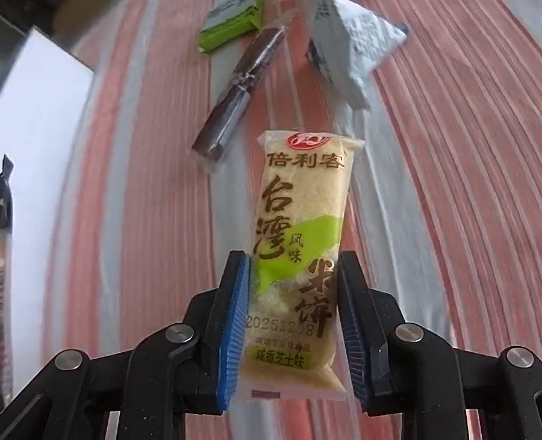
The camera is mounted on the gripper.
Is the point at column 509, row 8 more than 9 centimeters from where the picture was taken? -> yes
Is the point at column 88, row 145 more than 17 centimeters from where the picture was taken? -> yes
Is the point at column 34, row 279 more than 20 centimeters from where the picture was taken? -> yes
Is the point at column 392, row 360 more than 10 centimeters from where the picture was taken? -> no
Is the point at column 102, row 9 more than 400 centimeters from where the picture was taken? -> no
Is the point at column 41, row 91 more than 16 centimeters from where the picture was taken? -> yes
